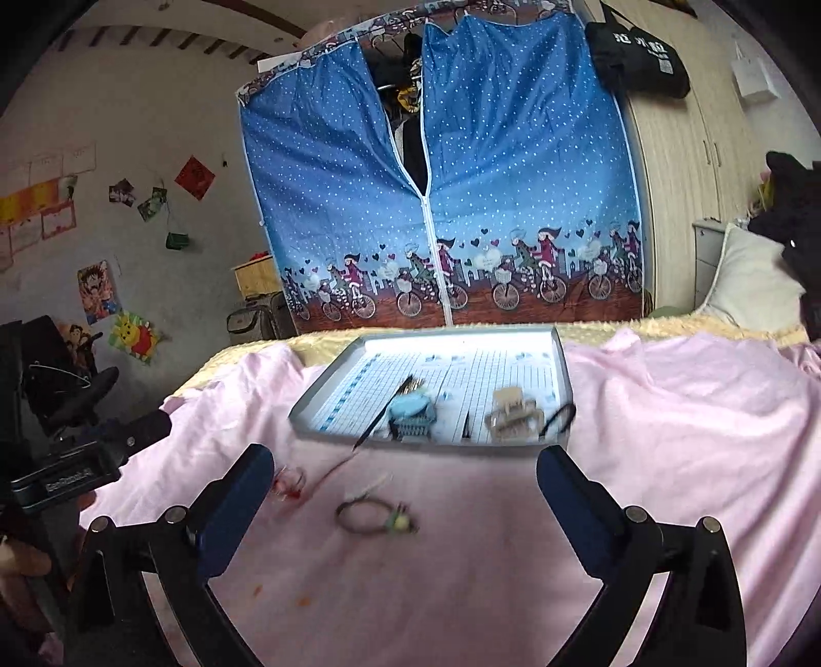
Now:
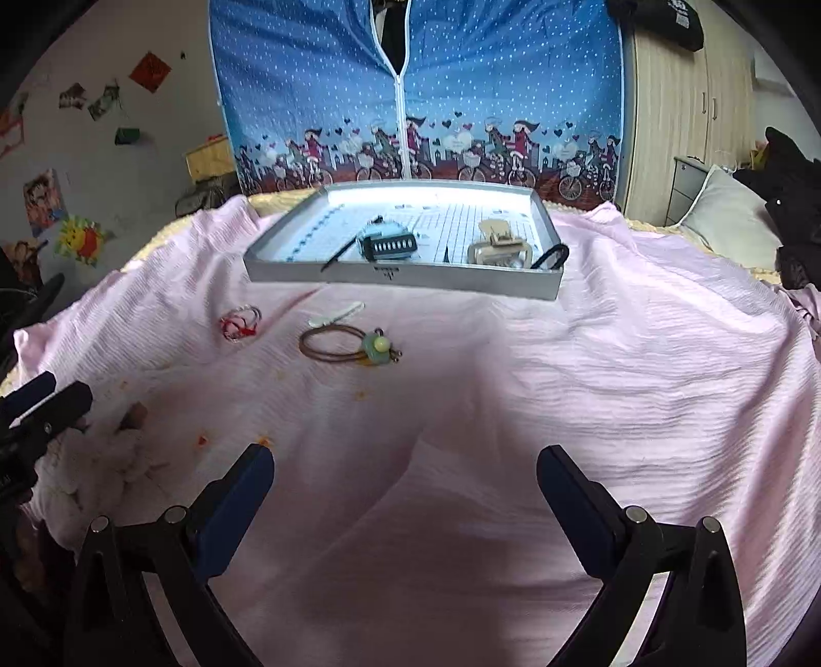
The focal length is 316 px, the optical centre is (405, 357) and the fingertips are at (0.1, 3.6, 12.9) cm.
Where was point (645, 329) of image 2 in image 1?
[651, 475]
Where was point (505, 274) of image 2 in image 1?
[514, 448]
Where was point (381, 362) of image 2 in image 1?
[401, 535]
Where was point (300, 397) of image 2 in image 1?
[334, 566]
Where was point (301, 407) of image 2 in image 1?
[333, 575]
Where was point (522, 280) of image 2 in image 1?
[530, 451]
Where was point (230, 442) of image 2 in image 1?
[276, 597]
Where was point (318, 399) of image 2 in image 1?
[347, 568]
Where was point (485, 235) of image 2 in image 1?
[498, 404]
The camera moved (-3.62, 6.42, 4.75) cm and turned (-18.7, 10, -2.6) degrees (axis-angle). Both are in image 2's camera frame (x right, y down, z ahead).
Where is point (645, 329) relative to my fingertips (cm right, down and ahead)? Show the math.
Match in image 1: (651, 475)
Lens distortion: large, but it mostly cancels out here
Without the rotation = (651, 475) rotated by (18.7, -10, 2.6) degrees = (558, 368)
Shift in x = 558 - 645 = -87 px
Pixels from centre = 558 - 405 = 153 px
Depth = (focal length · move right - pixels from centre · move ahead) / shift = (316 · (-3.62) - 153 · 4.75) / (-87) = (-1143.92 - 726.75) / (-87) = -1870.67 / (-87) = 21.5 cm
Right of the camera ≈ 20.9 cm
Down from the camera ≈ -2.4 cm
Offset = (right, down, depth) - fingertips = (20.9, -2.4, 21.5) - (0.1, 3.6, 12.9) = (20.8, -6.0, 8.6) cm
If I closed now, would that point be between the fingertips? no
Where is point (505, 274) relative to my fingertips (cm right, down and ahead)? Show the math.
Match in image 1: (514, 448)
Lens distortion: too large to triangulate
Estimated depth ≈ 26.3 cm
Right of the camera ≈ 8.9 cm
Down from the camera ≈ -7.4 cm
Offset = (right, down, depth) - fingertips = (8.9, -7.4, 26.3) - (0.1, 3.6, 12.9) = (8.8, -11.0, 13.4) cm
If I closed now, would that point be between the fingertips? no
